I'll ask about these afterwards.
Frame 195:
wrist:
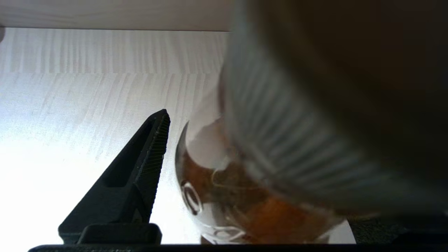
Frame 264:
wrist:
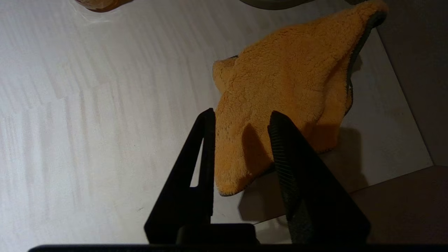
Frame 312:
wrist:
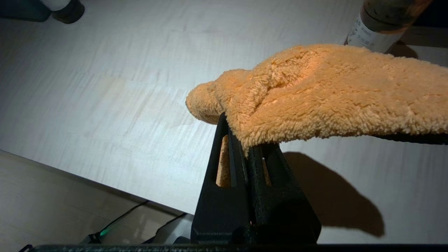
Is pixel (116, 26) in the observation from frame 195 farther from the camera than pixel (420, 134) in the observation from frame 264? yep
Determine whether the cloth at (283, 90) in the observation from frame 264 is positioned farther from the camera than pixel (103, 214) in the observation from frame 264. nope
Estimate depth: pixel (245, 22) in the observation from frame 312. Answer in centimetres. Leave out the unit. 44.0
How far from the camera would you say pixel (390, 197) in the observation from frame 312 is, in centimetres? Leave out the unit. 29.7
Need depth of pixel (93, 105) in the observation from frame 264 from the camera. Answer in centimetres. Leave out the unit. 26.2
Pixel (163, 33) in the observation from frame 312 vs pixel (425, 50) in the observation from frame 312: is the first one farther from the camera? yep
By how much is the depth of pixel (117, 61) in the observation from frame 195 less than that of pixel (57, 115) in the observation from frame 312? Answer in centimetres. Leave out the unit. 16.3
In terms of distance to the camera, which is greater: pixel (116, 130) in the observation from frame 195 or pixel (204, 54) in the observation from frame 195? pixel (204, 54) in the observation from frame 195
